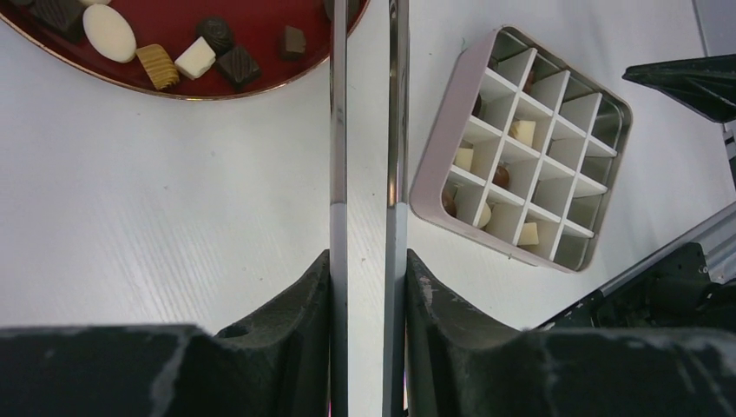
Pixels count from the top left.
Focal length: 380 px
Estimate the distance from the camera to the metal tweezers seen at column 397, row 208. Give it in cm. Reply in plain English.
The metal tweezers seen at column 397, row 208 lie at roughly 11.1 cm from the camera.
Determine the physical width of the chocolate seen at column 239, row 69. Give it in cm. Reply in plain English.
From the image, the width of the chocolate seen at column 239, row 69 is estimated at 2.6 cm.
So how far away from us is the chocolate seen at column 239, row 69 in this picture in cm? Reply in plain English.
Measured from the camera, the chocolate seen at column 239, row 69 is 28.6 cm away.
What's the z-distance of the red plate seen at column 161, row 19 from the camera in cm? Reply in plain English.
Along the camera's viewing axis, the red plate seen at column 161, row 19 is 28.1 cm out.
